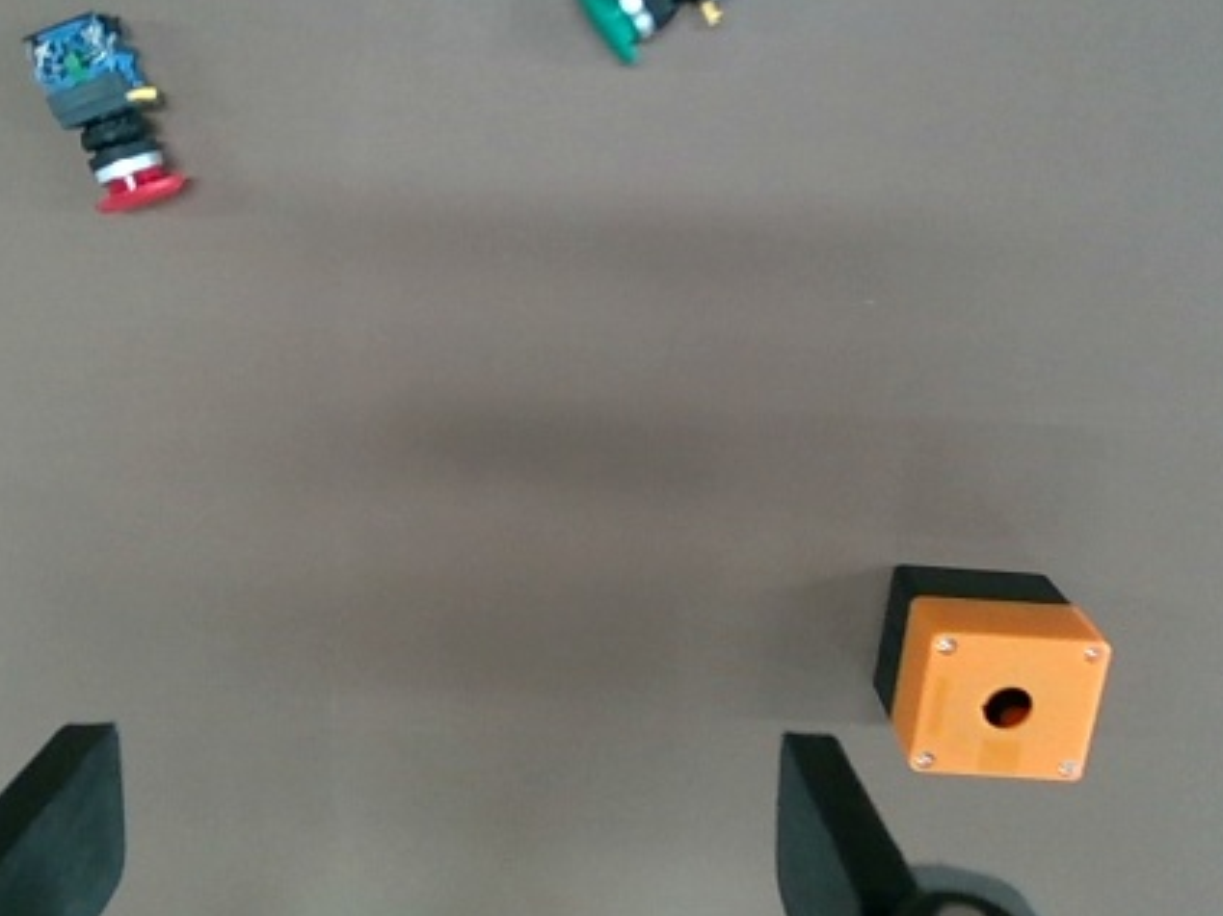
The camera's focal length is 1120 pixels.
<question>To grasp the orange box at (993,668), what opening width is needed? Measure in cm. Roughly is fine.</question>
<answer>10 cm</answer>
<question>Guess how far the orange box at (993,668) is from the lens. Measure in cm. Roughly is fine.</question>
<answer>48 cm</answer>
